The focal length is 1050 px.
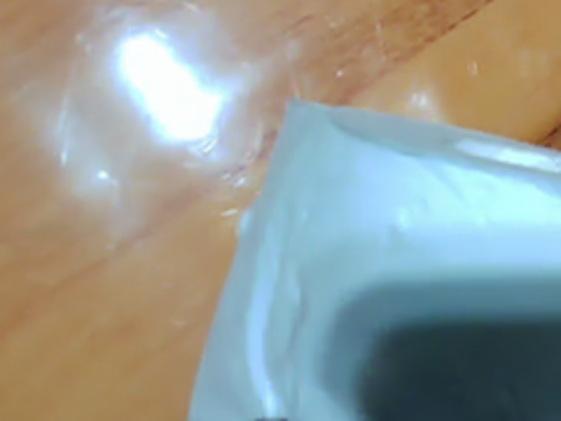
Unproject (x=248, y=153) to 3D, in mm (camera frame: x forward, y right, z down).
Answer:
(286, -9, -16)

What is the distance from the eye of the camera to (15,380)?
11.27 inches

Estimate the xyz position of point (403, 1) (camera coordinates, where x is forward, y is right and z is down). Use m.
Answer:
(0.286, 0.033, -0.057)

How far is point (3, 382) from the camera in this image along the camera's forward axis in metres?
0.286

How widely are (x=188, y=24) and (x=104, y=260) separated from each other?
6.8cm

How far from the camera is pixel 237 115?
28.6cm

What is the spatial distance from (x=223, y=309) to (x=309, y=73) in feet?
0.223

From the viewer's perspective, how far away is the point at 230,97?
0.938ft

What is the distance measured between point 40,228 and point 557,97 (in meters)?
0.144

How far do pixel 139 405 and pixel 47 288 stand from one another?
40 mm

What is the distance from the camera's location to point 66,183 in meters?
0.286

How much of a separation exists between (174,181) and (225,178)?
1.4 cm

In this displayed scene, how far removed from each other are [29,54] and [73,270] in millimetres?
59

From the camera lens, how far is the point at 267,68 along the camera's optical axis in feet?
0.938

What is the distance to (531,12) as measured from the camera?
286 mm

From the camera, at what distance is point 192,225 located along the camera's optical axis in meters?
0.286

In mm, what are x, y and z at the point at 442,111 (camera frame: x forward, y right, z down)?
(286, 44, -27)

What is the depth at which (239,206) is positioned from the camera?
286 mm
